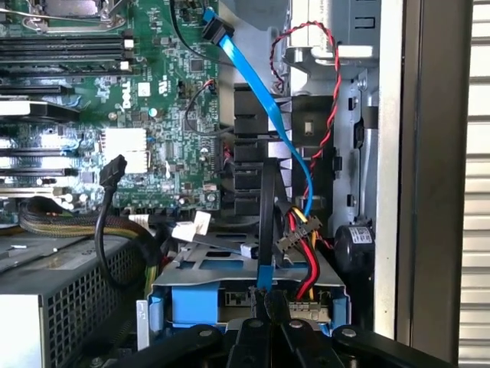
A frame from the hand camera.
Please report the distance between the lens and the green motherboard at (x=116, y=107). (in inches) 11.8 inches
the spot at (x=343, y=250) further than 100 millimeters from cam yep
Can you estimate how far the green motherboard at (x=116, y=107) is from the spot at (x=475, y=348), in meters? 0.461 meters
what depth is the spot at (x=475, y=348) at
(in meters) 0.327 meters
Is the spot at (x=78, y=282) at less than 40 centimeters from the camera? yep
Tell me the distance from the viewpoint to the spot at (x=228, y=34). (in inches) 7.0 inches
